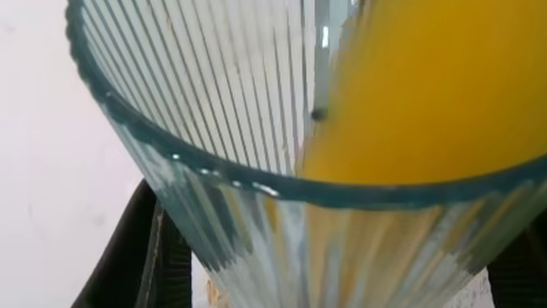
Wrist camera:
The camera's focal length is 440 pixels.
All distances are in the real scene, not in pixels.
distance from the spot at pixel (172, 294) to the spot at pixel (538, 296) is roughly 71 mm
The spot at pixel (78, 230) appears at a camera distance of 634 mm.
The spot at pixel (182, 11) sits 103 mm from the camera.
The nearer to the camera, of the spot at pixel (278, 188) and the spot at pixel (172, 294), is the spot at pixel (278, 188).
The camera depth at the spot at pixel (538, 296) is 80 mm.
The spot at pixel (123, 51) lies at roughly 87 mm from the camera.
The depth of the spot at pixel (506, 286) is 93 mm.
